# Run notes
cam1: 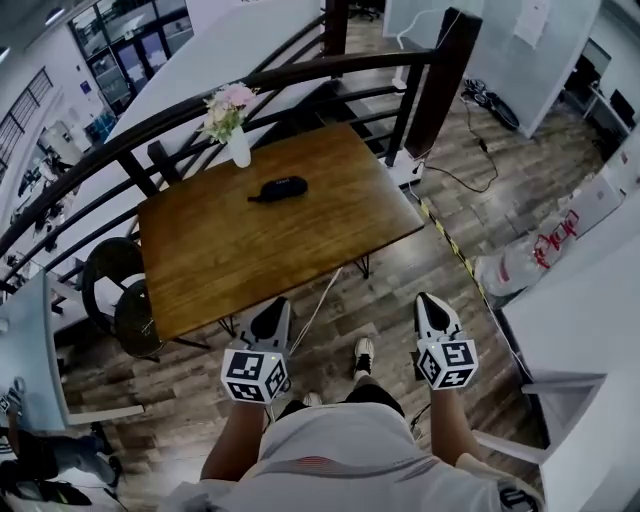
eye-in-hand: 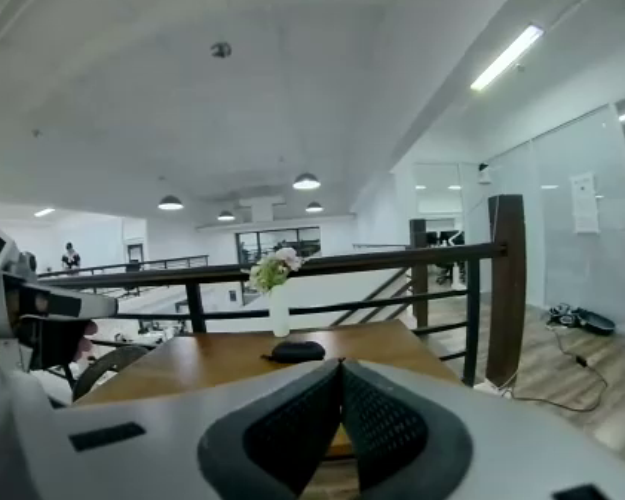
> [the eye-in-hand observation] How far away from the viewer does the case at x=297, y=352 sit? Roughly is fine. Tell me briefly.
Depth: 2 ft.
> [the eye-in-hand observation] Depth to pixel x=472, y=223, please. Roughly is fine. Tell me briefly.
Depth: 10 ft.
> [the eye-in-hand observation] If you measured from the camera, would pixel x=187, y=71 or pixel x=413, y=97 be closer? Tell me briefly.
Pixel x=413, y=97, by the look of it.
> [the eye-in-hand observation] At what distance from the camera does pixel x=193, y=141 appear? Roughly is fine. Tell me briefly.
It's roughly 13 ft from the lens.
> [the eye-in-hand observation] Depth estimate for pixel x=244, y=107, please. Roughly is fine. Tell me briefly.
I'd say 10 ft.
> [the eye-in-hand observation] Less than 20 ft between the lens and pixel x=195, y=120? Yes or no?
Yes.
